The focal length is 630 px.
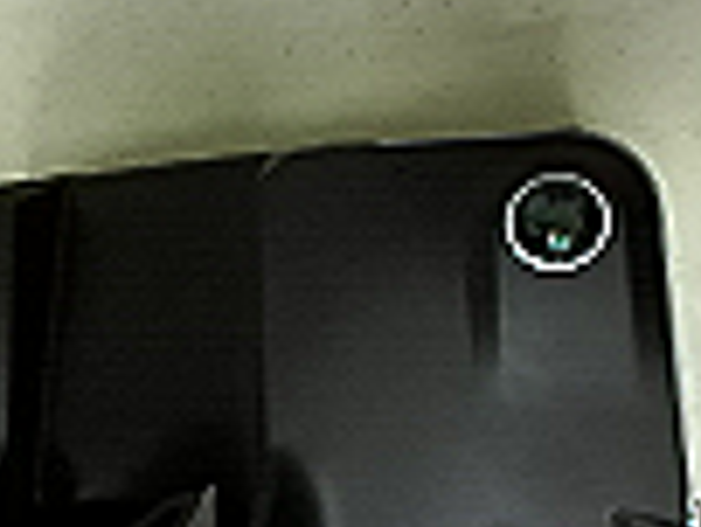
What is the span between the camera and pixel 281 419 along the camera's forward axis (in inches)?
14.63

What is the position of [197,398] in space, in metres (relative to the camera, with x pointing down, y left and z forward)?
(0.092, 0.104, 0.424)

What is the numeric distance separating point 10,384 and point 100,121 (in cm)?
40.0

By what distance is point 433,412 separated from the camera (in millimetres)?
357

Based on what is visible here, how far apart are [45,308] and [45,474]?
0.391 ft

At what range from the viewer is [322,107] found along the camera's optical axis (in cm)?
66.8

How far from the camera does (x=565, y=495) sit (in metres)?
0.342

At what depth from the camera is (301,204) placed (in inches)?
14.95

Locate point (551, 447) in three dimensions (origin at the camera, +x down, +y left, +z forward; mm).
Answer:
(99, -108, 344)

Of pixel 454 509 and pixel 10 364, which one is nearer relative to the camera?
pixel 454 509

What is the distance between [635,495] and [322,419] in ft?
0.558

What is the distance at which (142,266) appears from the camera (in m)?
0.455

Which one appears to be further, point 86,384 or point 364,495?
point 86,384

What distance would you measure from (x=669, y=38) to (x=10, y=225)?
587mm

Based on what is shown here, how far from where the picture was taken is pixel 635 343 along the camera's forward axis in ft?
1.101

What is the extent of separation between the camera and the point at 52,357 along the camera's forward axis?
45.5 centimetres

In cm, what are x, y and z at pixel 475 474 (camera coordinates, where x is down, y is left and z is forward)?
(11.7, -6.8, 35.1)

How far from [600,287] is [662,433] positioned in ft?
0.265

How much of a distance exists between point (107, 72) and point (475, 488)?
2.054 feet

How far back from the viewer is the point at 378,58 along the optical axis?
0.653 m

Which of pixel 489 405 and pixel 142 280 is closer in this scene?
pixel 489 405
